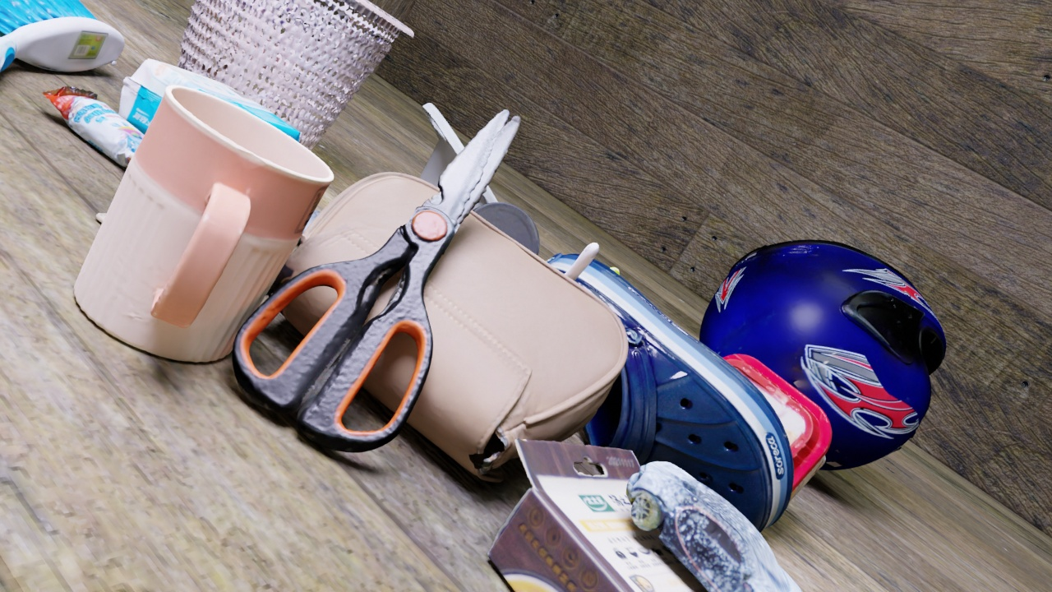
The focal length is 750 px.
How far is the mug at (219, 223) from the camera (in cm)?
34.9
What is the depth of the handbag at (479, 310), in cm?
45.9
